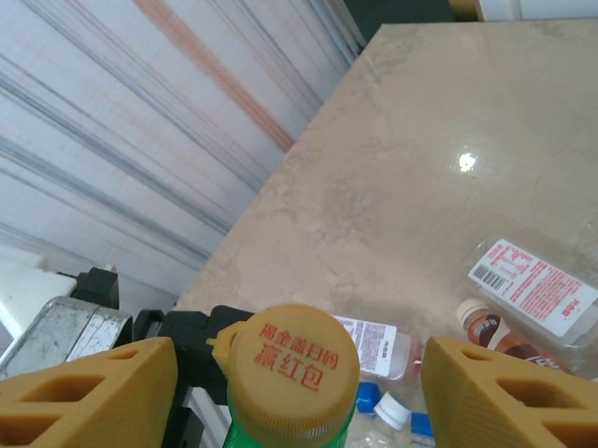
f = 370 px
Seen from the camera, the surface at [476, 301] lies at a depth of 37.1 centimetres.
The distance from the camera to the surface at [467, 246] comes out to 43.0 centimetres.
Of the two, the surface at [116, 136] and the surface at [575, 132], the farther is the surface at [116, 136].
The distance from the surface at [476, 301] to the surface at [293, 78] is 55.6 centimetres.
Looking through the camera, the surface at [420, 35] is about 65.7 centimetres away.
The range from the camera to the surface at [139, 103] is 60.0 centimetres.
From the viewpoint of this photo, the surface at [293, 78] is 74.1 centimetres away.
